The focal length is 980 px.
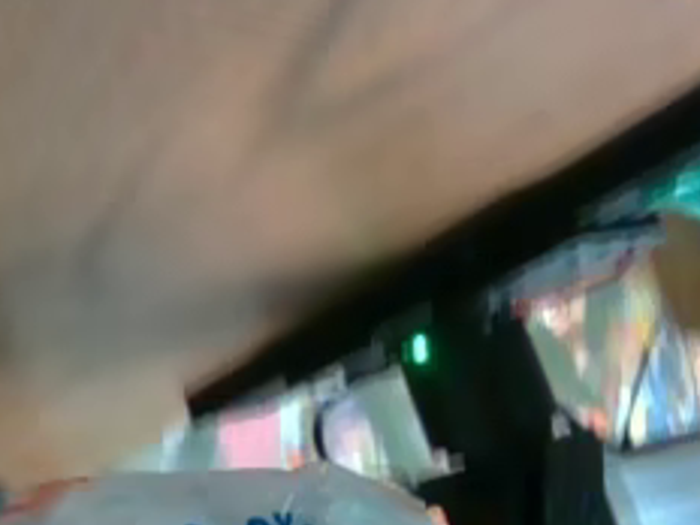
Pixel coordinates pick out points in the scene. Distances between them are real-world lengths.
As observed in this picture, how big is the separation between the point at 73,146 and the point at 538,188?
238 mm

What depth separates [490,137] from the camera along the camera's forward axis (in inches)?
13.62

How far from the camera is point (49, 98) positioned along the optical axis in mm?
210

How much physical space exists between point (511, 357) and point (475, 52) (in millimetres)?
214

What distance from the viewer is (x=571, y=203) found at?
1.372 ft

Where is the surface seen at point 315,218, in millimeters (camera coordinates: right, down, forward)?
(-14, -16, 365)

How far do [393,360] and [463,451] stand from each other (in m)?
0.063

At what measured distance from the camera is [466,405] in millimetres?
463

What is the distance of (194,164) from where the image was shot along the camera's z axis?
0.903 ft

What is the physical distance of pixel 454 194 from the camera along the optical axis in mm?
399

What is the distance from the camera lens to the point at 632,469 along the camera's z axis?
462 mm

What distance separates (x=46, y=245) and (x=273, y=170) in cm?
7.3

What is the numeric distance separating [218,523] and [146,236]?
0.237 meters

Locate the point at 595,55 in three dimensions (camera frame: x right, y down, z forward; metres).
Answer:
(0.068, -0.059, 0.313)

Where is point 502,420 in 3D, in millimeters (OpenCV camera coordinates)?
(65, 71, 455)

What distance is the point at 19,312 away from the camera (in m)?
0.340

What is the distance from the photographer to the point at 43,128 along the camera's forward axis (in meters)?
0.222

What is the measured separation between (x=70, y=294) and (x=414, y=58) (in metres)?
0.152
